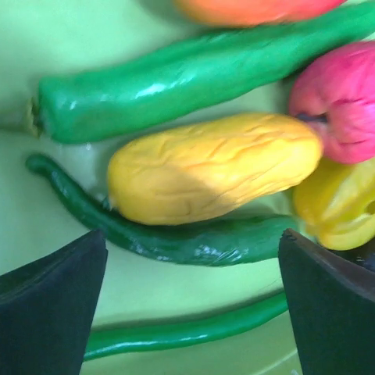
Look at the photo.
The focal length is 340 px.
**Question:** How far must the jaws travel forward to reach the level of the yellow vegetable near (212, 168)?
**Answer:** 0.027 m

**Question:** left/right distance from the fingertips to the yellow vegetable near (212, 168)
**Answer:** right: 0.010 m

